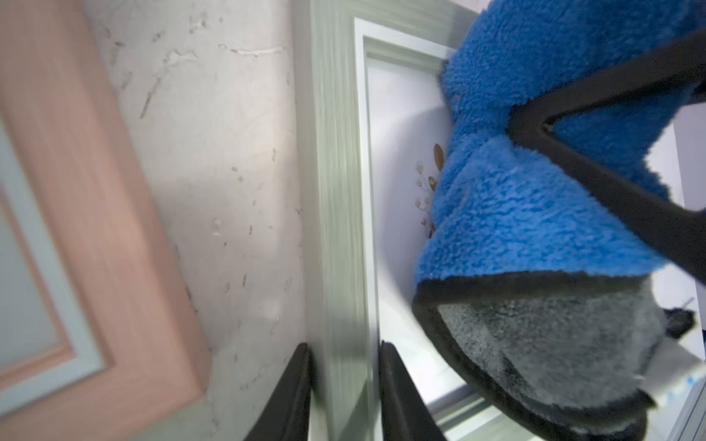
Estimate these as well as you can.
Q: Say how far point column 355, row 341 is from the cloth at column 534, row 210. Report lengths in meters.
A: 0.075
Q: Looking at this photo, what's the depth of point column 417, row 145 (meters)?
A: 0.118
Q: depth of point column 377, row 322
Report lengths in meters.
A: 0.104
